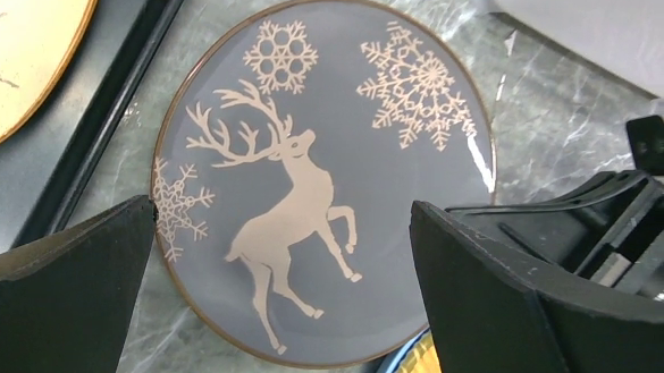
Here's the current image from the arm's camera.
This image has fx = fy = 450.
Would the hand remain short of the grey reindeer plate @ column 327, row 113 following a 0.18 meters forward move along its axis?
No.

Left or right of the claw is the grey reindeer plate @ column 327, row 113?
Right.

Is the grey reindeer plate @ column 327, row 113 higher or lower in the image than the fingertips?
Higher.

